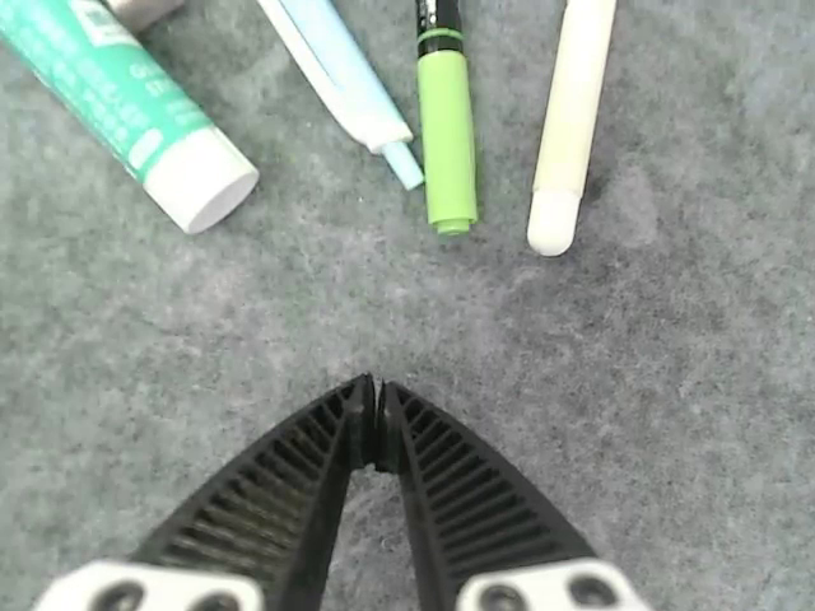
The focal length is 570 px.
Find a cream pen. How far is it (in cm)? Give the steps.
Pixel: (573, 115)
Endpoints: (544, 121), (593, 130)
Size in the image = √((593 − 544)² + (130 − 121)²) = 50 px
Actual size ≈ 1.2 cm
Depth = focal length × actual size ÷ size in the image = 570 × 1.2 ÷ 50 = 13.7 cm
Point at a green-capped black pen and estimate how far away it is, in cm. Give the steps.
Pixel: (446, 127)
Endpoints: (420, 118), (471, 114)
Size in the image = √((471 − 420)² + (118 − 114)²) = 51 px
Actual size ≈ 1.2 cm
Depth = focal length × actual size ÷ size in the image = 570 × 1.2 ÷ 51 = 13.4 cm
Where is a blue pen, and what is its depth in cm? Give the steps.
Pixel: (338, 77)
Endpoints: (323, 102), (374, 70)
Size in the image = √((374 − 323)² + (102 − 70)²) = 60 px
Actual size ≈ 1.4 cm
Depth = focal length × actual size ÷ size in the image = 570 × 1.4 ÷ 60 = 13.3 cm
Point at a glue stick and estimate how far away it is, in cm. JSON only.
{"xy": [129, 115], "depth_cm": 11.3}
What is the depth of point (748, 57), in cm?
16.0
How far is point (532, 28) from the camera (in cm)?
14.9
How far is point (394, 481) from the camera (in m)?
0.135
